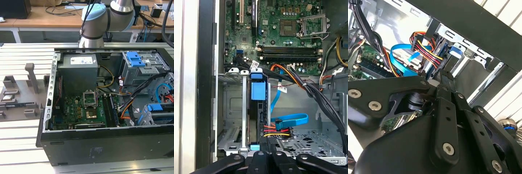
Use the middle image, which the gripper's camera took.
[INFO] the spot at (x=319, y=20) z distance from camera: 0.368 metres
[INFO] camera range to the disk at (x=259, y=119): 0.218 metres
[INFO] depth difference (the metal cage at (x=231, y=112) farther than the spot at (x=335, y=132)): 0.052 metres
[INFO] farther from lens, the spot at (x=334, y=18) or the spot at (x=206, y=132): the spot at (x=334, y=18)
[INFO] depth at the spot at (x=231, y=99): 0.364 metres
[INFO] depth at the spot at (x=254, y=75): 0.210 metres
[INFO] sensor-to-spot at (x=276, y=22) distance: 0.365 metres
